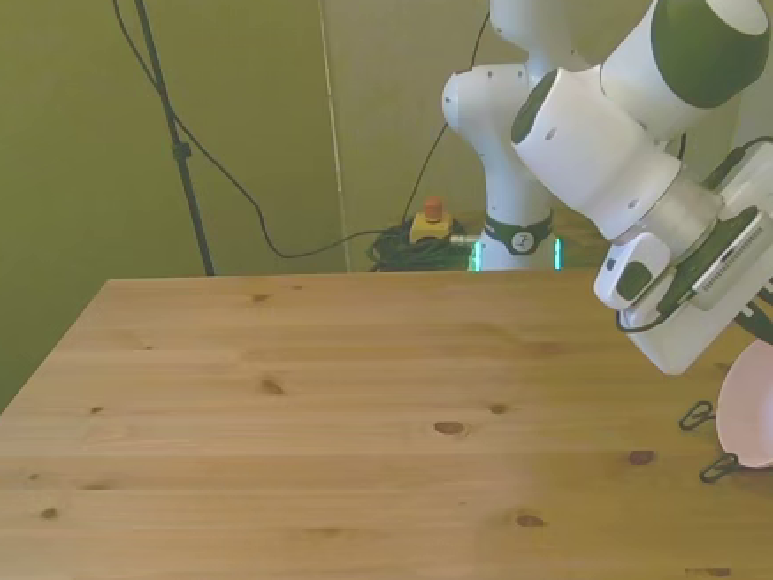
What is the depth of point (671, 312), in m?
0.598
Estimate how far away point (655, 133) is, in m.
0.595
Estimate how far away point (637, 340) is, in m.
0.596
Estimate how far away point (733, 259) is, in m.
0.584
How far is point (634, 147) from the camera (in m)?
0.553
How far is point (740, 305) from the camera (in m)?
0.591
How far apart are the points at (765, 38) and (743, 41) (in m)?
0.023
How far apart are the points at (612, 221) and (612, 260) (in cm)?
4.9
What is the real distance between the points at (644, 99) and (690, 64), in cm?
5.1
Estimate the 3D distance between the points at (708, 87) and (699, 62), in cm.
2.4
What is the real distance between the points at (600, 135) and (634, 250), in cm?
9.6
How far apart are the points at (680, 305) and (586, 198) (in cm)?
12.4
